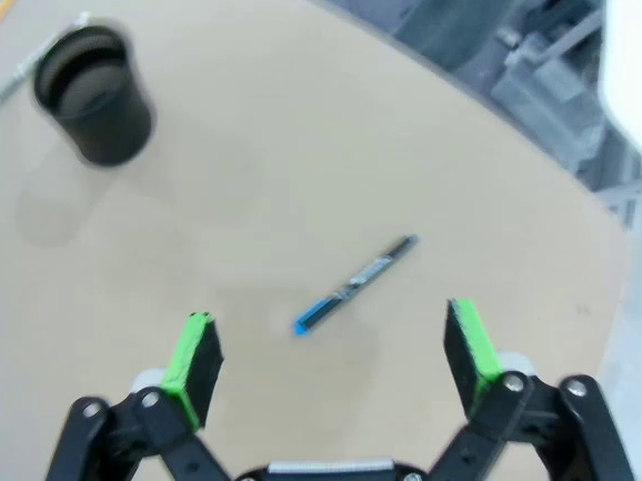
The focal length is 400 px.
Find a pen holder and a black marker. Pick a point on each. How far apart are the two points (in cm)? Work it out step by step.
Pen holder: at (86, 87), depth ≈ 29.2 cm
Black marker: at (328, 303), depth ≈ 32.8 cm
Difference across the image ≈ 27.8 cm
Depth difference = 32.8 - 29.2 = 3.6 cm
Distance = sqrt(difference across the image^2 + depth difference^2) = sqrt(27.8^2 + 3.6^2) = 28.0 cm
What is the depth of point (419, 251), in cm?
36.2
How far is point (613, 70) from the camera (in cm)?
49.9
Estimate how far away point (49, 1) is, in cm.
33.5
